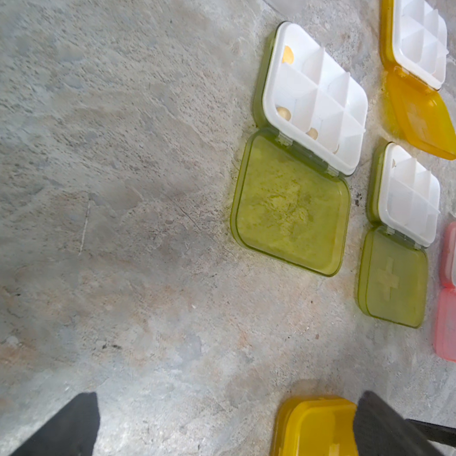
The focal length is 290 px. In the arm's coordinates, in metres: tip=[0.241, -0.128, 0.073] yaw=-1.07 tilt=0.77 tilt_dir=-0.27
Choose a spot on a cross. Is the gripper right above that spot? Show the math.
Cross: pixel (388, 281)
Going straight down, the gripper lands at: (159, 351)
Gap right in the image ~ 0.202 m
Gap up in the image ~ 0.021 m
Image right, in the arm's axes = (cos(yaw), sin(yaw)) = (cos(-1.07), sin(-1.07)) = (0.480, -0.877)
Image up, in the arm's axes = (-sin(yaw), cos(yaw)) = (0.877, 0.480)
Move = gap right * image right + gap up * image up = 0.202 * (0.480, -0.877) + 0.021 * (0.877, 0.480) = (0.115, -0.167) m
New position = tip + move = (0.241, -0.128) + (0.115, -0.167) = (0.356, -0.295) m
Length of the move = sqrt(0.115**2 + (-0.167)**2) = 0.203 m
Lined up (within 0.02 m)? 0.203 >= 0.02, so no
